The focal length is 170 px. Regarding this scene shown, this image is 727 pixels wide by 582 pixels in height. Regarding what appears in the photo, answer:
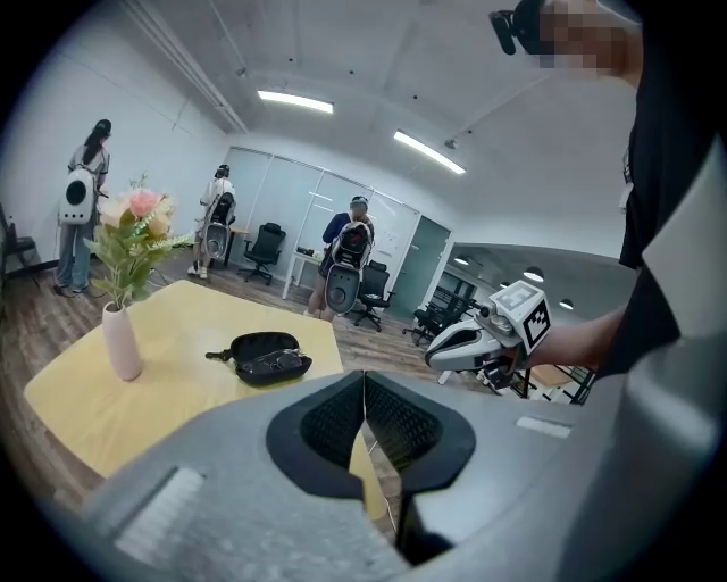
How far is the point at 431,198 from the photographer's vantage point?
3.479m

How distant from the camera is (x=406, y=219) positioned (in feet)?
11.606

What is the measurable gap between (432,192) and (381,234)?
158.3 centimetres

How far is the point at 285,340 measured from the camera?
1.394ft

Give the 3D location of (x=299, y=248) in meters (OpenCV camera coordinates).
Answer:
(-1.018, -0.639, 2.585)

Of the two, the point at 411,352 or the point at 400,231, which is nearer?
the point at 411,352

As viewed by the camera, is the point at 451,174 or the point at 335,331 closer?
the point at 335,331

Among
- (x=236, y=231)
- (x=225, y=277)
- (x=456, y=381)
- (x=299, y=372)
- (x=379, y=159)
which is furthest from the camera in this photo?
(x=379, y=159)

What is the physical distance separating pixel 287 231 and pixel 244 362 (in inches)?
134.58

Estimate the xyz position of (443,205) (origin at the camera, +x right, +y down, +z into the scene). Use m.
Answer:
(1.865, -1.949, 3.556)

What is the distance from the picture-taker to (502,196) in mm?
2833

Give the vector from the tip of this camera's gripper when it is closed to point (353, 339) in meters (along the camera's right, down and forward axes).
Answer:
(-0.139, 0.632, 2.144)

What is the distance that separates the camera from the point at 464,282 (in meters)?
4.327

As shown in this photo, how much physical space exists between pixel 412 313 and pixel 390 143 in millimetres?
3838

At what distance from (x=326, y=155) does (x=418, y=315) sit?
3683 mm

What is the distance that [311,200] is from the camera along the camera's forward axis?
3.152 meters

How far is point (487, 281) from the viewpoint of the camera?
4.114m

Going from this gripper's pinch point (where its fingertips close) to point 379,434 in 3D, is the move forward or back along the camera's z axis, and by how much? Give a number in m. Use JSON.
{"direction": "back", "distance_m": 0.028}

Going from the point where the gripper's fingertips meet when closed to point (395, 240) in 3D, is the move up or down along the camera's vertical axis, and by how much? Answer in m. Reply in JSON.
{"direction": "up", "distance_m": 1.098}

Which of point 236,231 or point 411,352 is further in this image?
point 236,231

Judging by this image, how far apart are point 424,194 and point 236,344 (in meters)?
4.166

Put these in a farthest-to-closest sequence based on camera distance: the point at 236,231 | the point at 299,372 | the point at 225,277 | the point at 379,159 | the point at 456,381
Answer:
the point at 379,159 → the point at 236,231 → the point at 225,277 → the point at 456,381 → the point at 299,372

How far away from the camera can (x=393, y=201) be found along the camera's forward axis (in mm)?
3412

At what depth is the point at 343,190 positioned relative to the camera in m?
3.216

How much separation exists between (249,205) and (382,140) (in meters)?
3.079

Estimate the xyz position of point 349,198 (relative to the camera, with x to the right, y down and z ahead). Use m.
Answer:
(-0.292, -1.854, 3.270)

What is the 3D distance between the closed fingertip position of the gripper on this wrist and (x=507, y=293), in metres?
0.250
